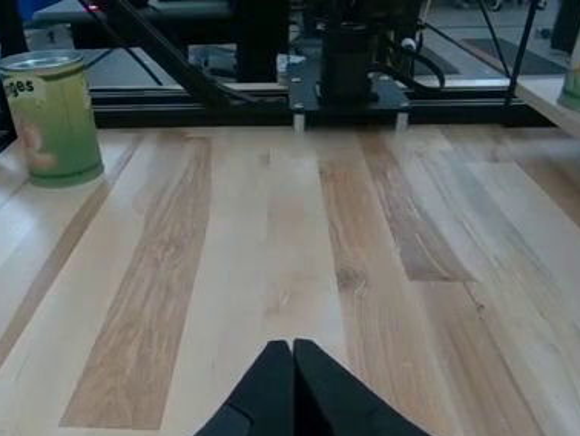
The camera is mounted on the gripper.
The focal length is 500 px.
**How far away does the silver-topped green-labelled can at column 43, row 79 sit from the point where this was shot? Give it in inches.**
15.1

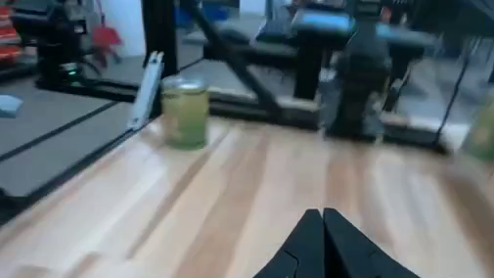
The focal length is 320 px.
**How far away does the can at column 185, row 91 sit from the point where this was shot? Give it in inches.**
17.8

